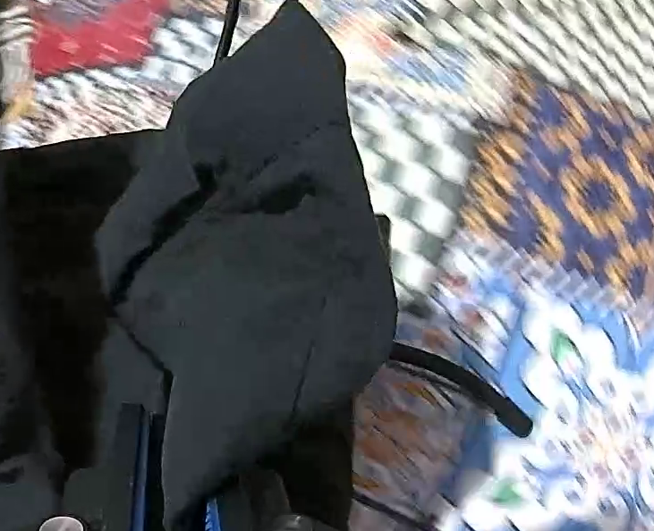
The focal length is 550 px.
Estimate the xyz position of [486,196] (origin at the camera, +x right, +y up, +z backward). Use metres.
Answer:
(0.081, 0.034, -0.267)

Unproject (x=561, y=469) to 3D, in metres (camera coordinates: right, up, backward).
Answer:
(0.101, -0.079, -0.201)

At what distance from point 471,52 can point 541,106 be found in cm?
5.2

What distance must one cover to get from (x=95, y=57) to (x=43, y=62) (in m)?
0.073

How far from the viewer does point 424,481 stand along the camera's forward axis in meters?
0.211

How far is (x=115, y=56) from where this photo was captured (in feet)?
1.432

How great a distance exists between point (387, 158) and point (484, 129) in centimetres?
5.6

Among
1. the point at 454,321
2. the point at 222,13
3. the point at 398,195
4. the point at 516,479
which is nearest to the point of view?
the point at 516,479

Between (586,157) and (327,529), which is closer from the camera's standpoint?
(327,529)

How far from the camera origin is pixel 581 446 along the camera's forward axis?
20.4 cm

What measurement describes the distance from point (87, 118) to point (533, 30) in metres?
0.367

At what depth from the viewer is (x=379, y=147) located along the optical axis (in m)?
0.289

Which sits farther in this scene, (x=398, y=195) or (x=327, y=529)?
(x=398, y=195)

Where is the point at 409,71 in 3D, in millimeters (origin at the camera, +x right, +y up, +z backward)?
(51, 108, -299)

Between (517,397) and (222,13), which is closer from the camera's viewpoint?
(517,397)

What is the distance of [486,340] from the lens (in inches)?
9.39

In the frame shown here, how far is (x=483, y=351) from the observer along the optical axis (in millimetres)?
237

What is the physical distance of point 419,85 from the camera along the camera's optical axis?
11.61 inches

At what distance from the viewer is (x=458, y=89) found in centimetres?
29.0

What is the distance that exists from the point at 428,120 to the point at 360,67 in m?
0.053

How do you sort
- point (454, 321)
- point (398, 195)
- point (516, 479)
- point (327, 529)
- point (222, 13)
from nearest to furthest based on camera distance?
point (327, 529), point (516, 479), point (454, 321), point (398, 195), point (222, 13)

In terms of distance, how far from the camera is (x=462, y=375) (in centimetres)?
23.1

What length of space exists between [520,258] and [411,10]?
0.568 ft
